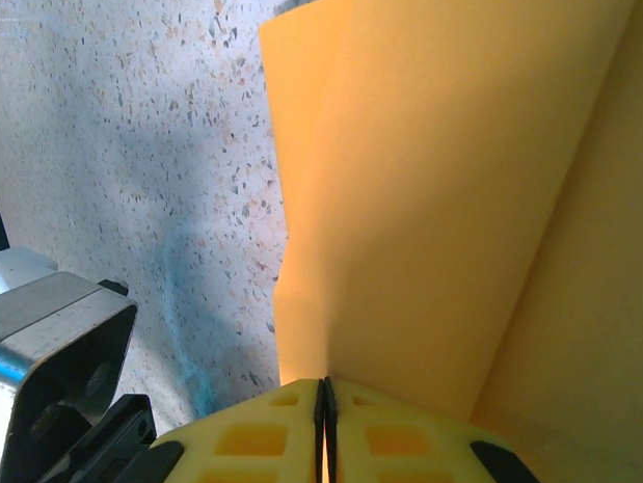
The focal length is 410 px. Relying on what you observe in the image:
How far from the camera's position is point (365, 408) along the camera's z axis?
0.242 feet

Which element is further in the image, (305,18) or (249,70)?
(249,70)

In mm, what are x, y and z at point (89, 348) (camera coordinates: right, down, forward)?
(-56, 26, 97)

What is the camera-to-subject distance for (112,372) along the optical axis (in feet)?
0.395

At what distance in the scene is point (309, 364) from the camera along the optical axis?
96 millimetres

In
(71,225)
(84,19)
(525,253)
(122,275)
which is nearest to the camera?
(525,253)

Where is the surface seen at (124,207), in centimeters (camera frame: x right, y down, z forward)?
(-9.0, -1.6, 18.4)

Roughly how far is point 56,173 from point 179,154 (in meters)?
0.173

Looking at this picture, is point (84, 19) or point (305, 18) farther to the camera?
point (84, 19)

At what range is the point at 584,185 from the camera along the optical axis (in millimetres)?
56

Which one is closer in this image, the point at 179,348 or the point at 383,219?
the point at 383,219

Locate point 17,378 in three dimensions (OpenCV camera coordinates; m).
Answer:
(-0.060, 0.027, 0.078)

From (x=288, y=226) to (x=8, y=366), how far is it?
2.45 inches

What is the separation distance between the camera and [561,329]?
0.062 meters

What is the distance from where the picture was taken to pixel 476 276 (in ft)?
0.217

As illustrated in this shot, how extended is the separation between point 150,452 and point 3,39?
1.068 ft

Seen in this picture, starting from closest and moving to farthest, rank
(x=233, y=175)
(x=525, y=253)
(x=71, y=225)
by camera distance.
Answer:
(x=525, y=253) < (x=233, y=175) < (x=71, y=225)

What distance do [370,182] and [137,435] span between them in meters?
0.143

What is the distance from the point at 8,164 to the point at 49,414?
1.221ft

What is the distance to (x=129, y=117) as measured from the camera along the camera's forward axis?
157mm

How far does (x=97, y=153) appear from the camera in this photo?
7.63 inches

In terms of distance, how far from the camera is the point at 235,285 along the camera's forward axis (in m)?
0.130

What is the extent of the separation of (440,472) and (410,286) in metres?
0.030
